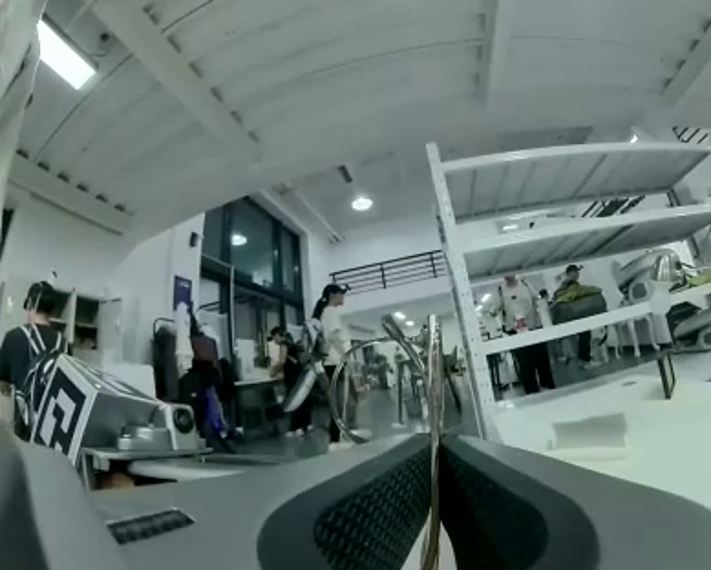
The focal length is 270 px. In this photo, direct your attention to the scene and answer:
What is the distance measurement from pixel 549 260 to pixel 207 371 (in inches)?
134.25

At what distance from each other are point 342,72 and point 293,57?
33.4 cm

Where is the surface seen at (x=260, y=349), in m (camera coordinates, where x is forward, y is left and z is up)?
(5.164, 1.771, -1.165)

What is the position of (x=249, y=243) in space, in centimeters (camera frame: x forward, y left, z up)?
(564.4, 212.6, 80.6)

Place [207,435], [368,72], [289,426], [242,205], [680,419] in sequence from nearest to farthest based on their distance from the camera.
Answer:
[680,419] → [368,72] → [207,435] → [289,426] → [242,205]

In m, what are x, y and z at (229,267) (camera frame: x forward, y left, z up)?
(4.872, 2.187, 0.297)

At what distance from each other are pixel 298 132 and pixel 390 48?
3.179 feet

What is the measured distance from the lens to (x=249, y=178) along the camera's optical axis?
2.322m

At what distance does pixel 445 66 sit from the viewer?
1558 mm

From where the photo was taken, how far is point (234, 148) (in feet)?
6.777

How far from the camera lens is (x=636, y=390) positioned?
51.6 cm

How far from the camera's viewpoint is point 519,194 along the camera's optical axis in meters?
1.381

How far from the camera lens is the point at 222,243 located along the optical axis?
495.3 centimetres

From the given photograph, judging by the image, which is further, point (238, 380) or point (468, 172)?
point (238, 380)

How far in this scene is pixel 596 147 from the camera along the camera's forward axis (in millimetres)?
928

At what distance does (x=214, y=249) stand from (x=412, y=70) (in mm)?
4276

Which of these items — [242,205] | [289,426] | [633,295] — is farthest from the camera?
[242,205]

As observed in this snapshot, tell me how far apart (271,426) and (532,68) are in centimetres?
483.9

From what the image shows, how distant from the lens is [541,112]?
1.616 metres

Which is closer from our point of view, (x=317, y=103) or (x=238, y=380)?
(x=317, y=103)

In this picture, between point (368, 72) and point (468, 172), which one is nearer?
point (468, 172)

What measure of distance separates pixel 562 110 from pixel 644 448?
2409 millimetres

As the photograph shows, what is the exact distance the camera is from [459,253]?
1.028 m
